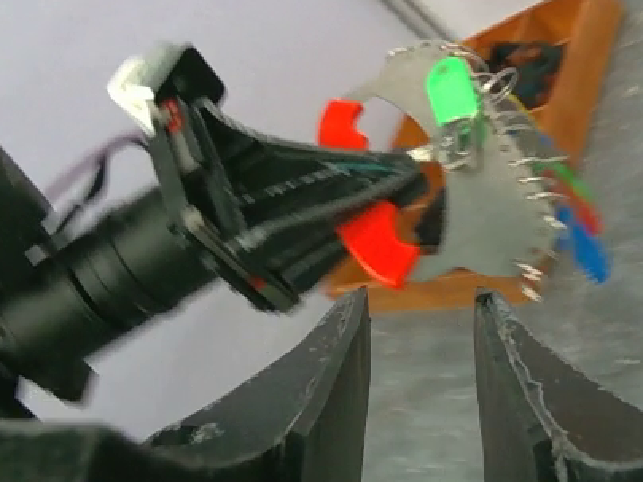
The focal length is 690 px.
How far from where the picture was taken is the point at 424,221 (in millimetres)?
303

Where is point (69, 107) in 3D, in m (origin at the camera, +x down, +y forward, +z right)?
(-0.134, 0.729, -0.247)

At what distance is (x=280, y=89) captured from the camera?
32.77 inches

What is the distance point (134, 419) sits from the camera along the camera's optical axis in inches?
29.40

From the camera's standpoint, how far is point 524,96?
606 mm

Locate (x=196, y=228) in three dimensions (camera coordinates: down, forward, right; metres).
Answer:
(-0.005, 0.288, -0.048)

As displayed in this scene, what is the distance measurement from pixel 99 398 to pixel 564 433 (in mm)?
716

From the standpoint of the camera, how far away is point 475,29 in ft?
2.899

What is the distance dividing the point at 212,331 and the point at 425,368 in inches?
11.01

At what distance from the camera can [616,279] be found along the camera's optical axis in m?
0.476

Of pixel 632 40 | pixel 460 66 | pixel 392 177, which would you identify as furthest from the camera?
pixel 632 40

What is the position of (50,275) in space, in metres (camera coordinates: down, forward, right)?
(0.015, 0.325, -0.117)

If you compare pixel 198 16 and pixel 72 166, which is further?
pixel 198 16

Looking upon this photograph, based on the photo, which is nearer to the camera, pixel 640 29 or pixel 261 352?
pixel 640 29

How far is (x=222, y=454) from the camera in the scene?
6.8 cm

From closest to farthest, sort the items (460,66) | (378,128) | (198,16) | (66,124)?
1. (460,66)
2. (66,124)
3. (198,16)
4. (378,128)

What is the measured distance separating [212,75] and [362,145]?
4.56 inches

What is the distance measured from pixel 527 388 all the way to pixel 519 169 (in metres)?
0.210

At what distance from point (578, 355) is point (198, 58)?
31.7cm

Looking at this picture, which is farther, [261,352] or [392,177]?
[261,352]

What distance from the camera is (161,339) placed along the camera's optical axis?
76.0 centimetres

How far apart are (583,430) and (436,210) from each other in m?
0.229

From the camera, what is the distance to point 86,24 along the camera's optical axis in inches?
29.06
